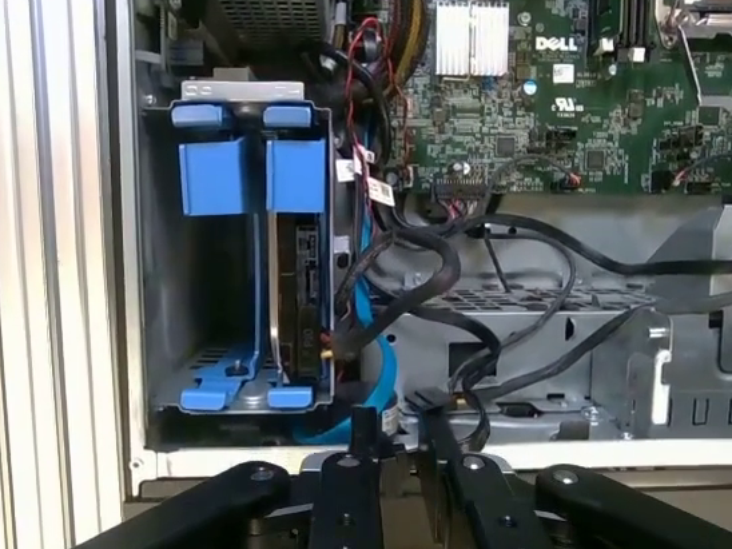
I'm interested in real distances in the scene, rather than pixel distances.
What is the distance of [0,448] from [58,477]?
0.138 ft

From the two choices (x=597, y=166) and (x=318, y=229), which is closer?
(x=318, y=229)

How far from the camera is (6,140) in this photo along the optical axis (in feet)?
1.080

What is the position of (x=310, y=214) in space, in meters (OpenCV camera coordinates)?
(-0.021, -0.023, 0.198)

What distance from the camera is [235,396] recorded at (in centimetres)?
20.8

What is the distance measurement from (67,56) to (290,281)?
24.8 cm

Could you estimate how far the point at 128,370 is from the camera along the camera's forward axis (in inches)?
7.28

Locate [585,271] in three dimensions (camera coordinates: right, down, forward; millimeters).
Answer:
(144, -2, 350)

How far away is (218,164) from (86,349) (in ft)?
0.724

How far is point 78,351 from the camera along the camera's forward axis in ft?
1.127

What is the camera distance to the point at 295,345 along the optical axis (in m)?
0.203

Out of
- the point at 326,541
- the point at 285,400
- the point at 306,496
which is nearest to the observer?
the point at 326,541

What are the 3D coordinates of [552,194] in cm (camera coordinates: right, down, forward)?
(11.9, -5.1, 34.0)

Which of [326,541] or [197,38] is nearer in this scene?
[326,541]

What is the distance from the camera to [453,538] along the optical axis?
0.104 m

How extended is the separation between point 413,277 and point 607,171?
5.59 inches

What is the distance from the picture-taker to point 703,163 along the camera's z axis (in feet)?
1.120

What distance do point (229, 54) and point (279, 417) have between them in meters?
0.182

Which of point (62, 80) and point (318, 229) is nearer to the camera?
point (318, 229)

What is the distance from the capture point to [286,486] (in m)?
0.109

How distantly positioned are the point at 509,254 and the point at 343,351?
0.628 ft

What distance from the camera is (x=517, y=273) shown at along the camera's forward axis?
1.160 ft

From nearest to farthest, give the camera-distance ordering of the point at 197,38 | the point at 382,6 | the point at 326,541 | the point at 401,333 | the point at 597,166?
the point at 326,541, the point at 197,38, the point at 401,333, the point at 382,6, the point at 597,166
